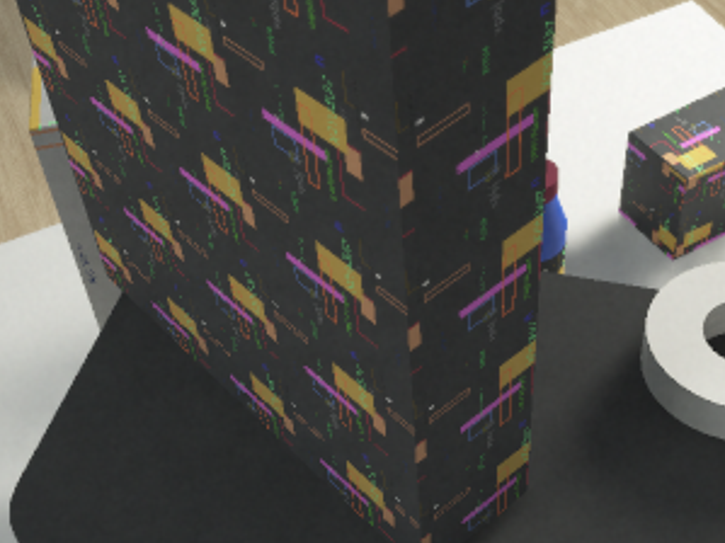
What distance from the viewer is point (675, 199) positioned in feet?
2.713

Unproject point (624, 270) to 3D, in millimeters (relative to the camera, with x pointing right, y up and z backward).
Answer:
(176, 0, -858)

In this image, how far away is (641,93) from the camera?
3.222 feet

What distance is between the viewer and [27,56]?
100.03 inches

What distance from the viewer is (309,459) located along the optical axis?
45.0 centimetres

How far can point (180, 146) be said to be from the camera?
1.247 feet

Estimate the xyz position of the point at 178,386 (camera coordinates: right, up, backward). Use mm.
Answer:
(-74, -47, -487)

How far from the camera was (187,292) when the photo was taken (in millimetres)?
454

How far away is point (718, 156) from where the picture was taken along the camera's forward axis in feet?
2.685

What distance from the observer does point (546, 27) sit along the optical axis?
29.5 centimetres

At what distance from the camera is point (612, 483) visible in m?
0.444
